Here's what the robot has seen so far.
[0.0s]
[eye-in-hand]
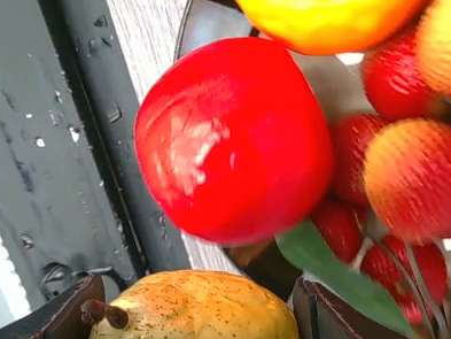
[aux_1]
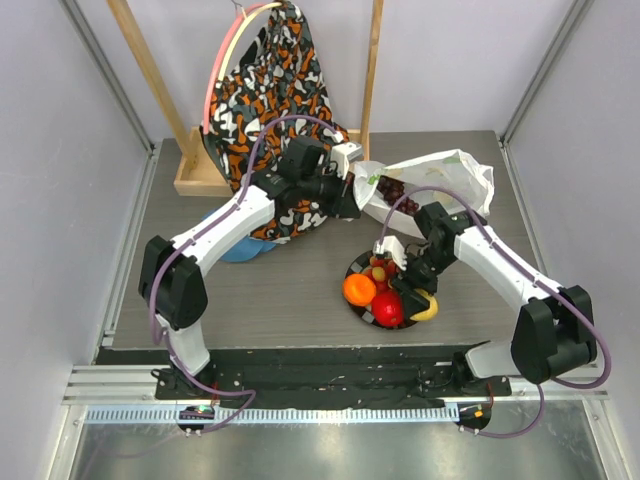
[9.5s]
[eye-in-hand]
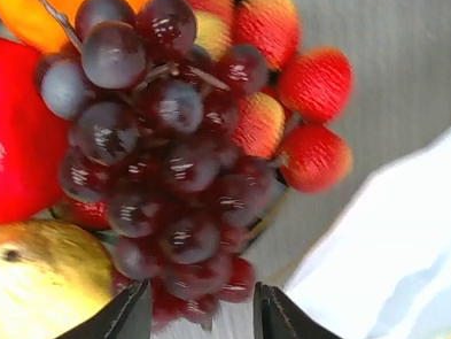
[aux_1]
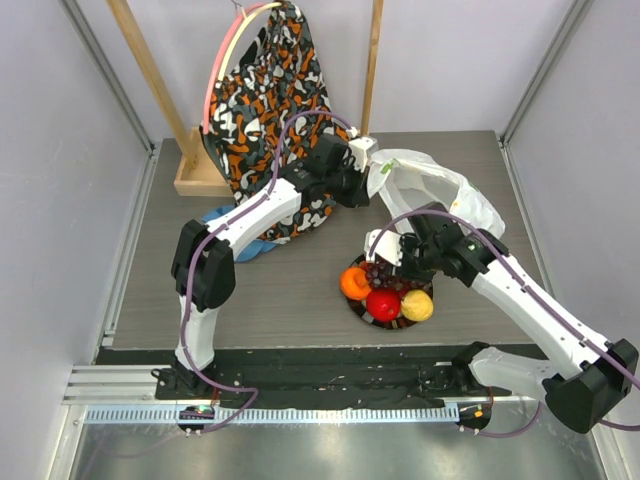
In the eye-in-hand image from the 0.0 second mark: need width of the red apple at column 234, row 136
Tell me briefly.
roughly 7 cm
